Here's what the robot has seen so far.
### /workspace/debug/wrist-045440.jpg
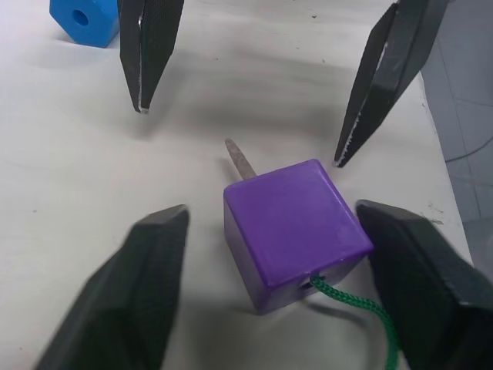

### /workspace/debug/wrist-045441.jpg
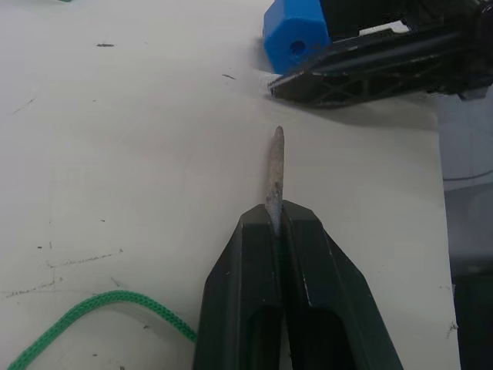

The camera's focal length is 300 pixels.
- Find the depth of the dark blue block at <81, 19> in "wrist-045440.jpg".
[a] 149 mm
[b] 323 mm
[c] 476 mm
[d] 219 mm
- a
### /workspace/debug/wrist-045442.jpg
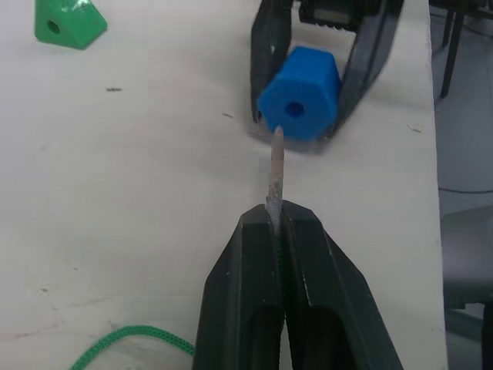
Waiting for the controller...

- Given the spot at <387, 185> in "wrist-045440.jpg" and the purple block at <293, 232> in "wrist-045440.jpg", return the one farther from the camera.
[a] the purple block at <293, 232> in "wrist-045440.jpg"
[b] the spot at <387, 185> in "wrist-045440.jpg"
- b
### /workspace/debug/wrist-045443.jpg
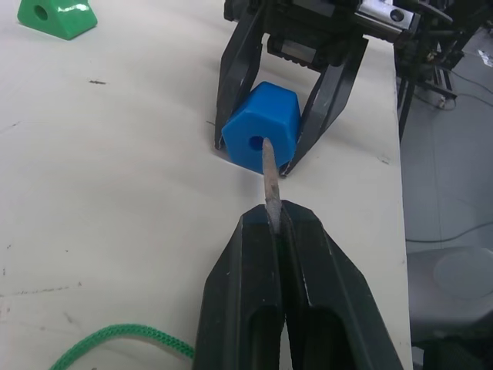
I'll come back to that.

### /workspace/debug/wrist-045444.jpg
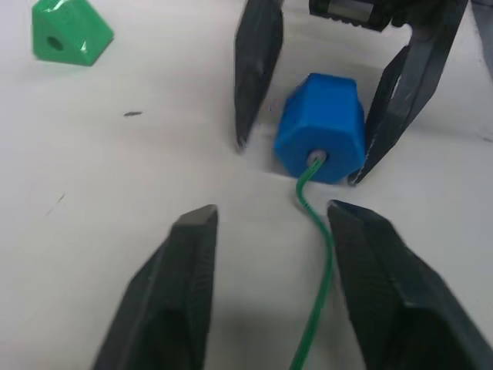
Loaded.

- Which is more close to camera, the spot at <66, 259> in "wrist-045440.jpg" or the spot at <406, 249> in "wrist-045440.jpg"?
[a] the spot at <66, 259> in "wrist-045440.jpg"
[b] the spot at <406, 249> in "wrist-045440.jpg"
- b
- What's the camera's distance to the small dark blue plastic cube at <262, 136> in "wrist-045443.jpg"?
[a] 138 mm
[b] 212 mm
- a
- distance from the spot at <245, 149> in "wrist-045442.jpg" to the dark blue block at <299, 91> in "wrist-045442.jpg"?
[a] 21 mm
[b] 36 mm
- b
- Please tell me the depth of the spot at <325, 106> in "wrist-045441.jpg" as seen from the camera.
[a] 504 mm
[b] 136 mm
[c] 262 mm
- b
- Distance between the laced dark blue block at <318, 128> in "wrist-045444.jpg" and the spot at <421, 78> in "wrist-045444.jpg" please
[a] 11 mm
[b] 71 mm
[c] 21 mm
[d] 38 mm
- d
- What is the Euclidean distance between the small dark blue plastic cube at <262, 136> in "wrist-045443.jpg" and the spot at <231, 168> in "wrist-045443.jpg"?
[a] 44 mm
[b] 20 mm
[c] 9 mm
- b
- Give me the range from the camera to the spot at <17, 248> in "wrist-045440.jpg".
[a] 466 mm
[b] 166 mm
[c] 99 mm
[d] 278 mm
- c
